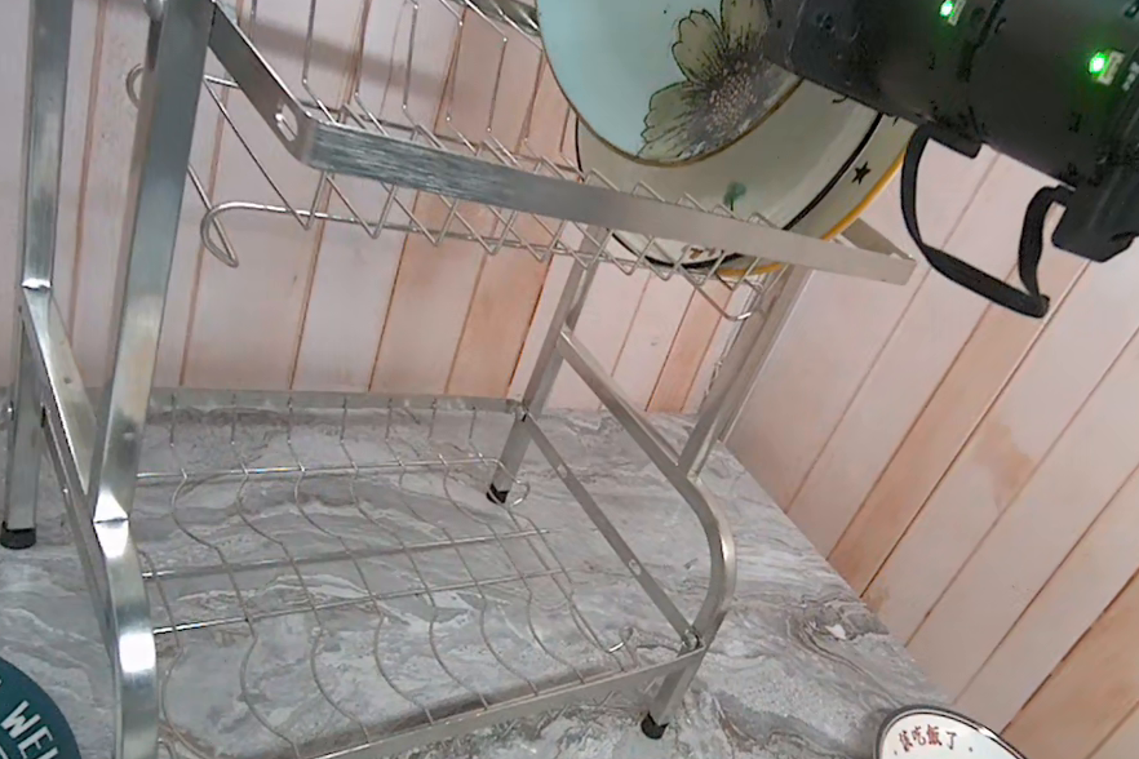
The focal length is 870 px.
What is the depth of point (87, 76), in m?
0.493
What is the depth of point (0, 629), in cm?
42.7
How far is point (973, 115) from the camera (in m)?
0.259
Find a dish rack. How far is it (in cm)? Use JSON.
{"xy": [329, 544], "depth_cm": 56.7}
